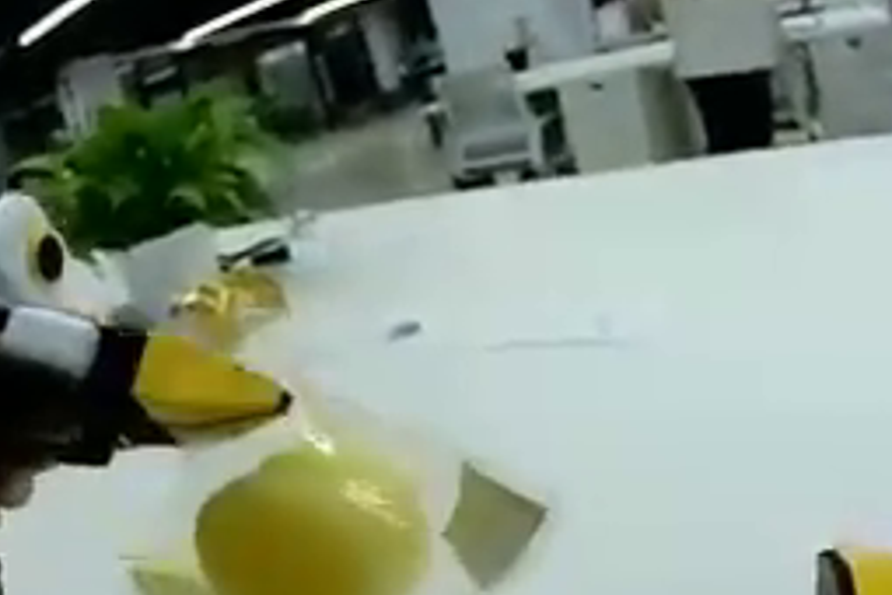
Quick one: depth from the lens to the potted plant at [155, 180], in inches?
about 38.8 inches
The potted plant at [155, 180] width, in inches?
about 12.3 inches
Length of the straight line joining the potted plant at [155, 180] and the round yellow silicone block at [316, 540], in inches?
about 33.8 inches
